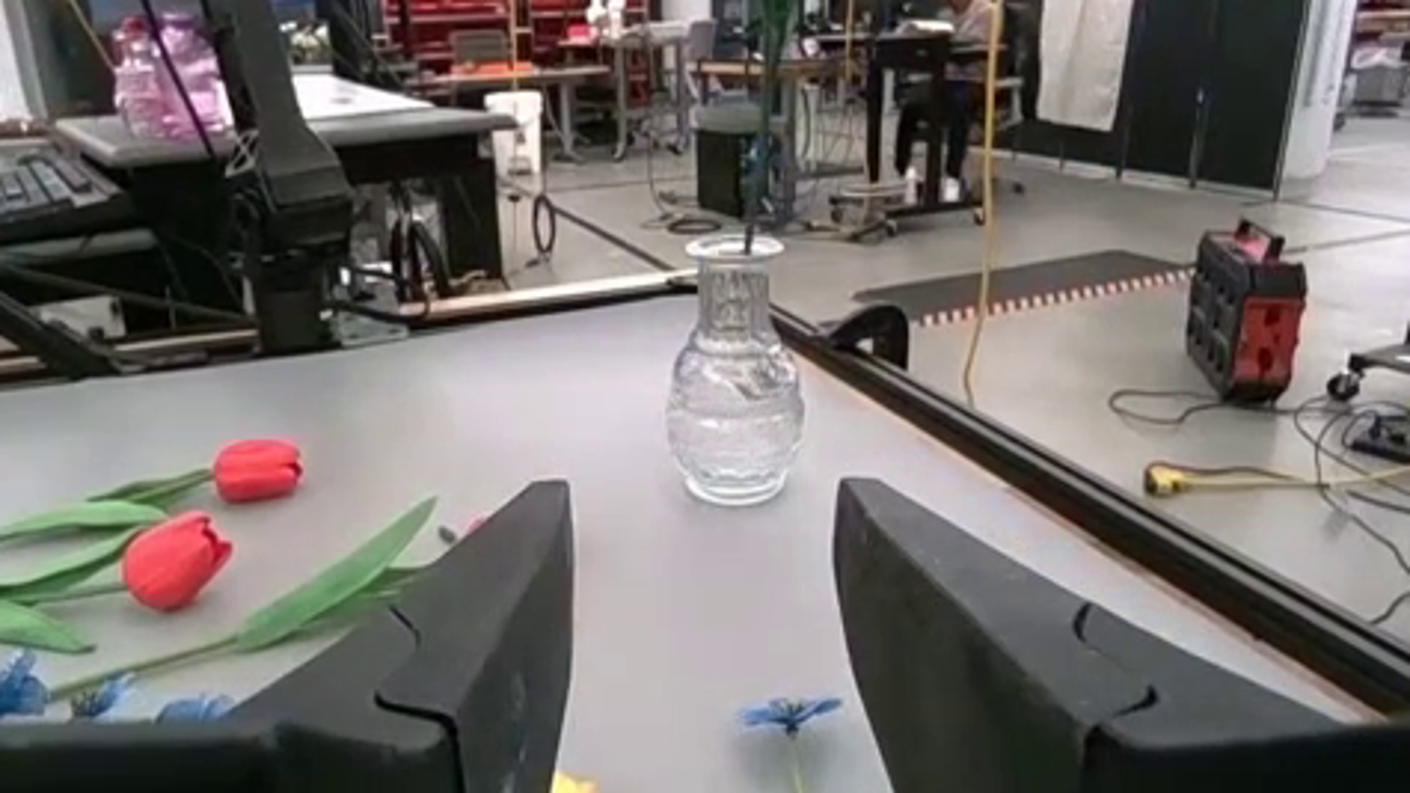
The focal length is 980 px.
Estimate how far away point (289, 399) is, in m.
0.674
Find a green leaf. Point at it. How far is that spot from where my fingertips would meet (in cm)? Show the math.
Where the fingertips would meet: at (708, 526), depth ≈ 10.9 cm
Green leaf: at (348, 577), depth ≈ 42.1 cm
Ahead = object depth - fingertip depth = 42.1 - 10.9 = 31.2 cm
Right of the fingertips ≈ -12.6 cm
Down from the fingertips ≈ 7.6 cm
Straight-line distance = √(ahead² + right² + down²) = √(31.2² + (-12.6)² + 7.6²) = 34.5 cm
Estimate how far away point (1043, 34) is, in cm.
565.0
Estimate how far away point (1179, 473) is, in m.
2.533
